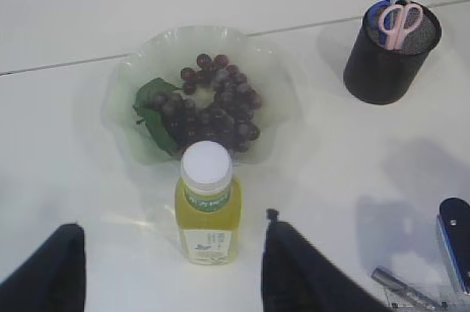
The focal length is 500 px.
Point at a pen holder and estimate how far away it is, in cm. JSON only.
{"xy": [390, 55], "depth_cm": 55.0}
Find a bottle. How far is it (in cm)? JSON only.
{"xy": [207, 206], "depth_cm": 41.7}
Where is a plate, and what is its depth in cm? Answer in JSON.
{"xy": [125, 83], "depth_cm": 62.9}
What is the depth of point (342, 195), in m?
0.578
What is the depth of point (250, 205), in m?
0.582
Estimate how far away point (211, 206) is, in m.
0.417
